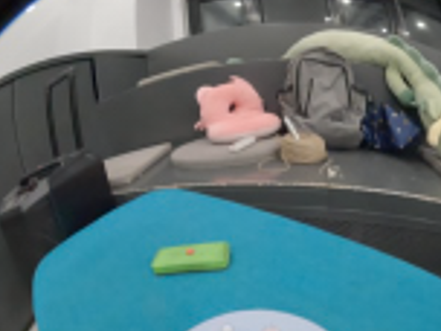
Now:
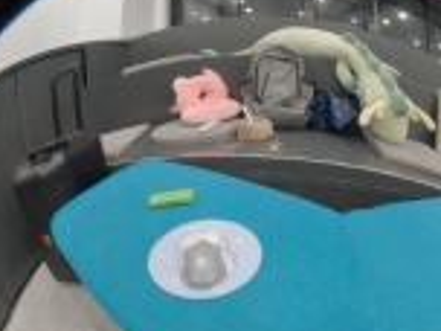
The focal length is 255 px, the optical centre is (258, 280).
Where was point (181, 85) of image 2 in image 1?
[205, 95]
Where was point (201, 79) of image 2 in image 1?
[230, 88]
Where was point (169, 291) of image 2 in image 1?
out of view
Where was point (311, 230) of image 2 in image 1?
[429, 327]
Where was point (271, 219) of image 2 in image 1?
[364, 306]
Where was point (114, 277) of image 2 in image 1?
out of view
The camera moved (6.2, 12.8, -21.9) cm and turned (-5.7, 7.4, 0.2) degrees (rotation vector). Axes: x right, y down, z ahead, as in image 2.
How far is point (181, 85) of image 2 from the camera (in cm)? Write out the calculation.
In image 1: (205, 95)
Lens distortion: too large to triangulate
Estimated depth ≈ 90.4 cm
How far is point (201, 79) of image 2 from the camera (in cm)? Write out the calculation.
In image 1: (230, 88)
Lens distortion: too large to triangulate
Estimated depth ≈ 92.8 cm
